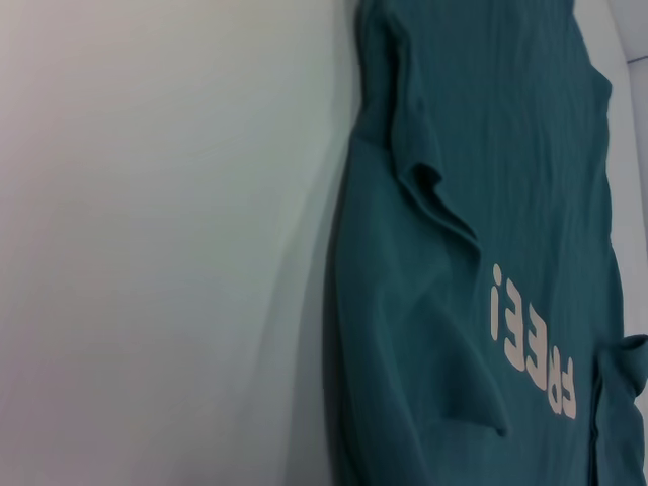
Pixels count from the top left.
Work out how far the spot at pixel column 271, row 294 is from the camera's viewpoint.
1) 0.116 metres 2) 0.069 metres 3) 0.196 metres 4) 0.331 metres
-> 3
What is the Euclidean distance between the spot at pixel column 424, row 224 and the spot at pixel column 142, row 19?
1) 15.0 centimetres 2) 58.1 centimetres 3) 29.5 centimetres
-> 1
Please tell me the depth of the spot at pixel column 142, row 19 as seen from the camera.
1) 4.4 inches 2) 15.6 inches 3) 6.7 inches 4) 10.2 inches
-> 3
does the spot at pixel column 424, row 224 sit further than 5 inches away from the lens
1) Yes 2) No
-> 1
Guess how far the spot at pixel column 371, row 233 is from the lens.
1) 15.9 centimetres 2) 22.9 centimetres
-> 2
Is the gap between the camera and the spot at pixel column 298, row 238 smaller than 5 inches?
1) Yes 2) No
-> 2
